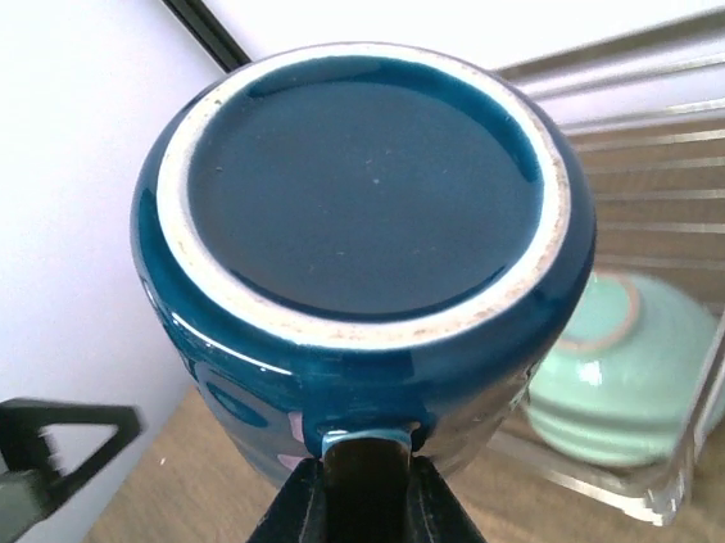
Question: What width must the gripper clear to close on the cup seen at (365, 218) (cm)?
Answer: 7.4cm

